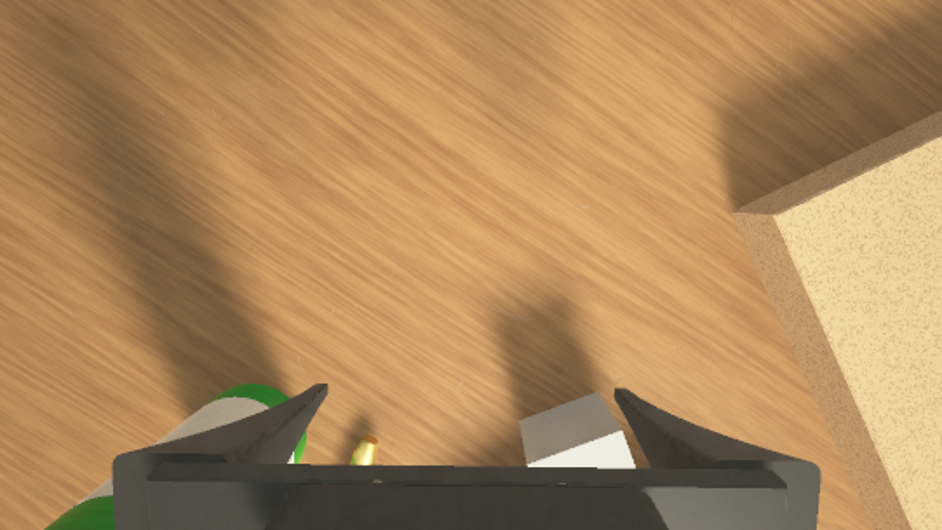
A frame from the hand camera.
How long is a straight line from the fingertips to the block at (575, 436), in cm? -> From the fingertips, the distance to the block at (575, 436) comes to 5.5cm.
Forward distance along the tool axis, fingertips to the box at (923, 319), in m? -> In the pointing direction, the distance still to close between the jaws and the box at (923, 319) is 0.023m.
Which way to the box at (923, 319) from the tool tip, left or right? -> The box at (923, 319) is positioned to the gripper's right.
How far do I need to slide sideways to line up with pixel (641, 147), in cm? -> Centering the tool tip on pixel (641, 147) calls for a sideways translation of 7.2cm right.
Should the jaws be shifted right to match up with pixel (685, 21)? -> yep
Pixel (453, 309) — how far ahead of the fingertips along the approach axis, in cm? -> Along where the gripper points, the separation between its tips and pixel (453, 309) is 5.7cm.
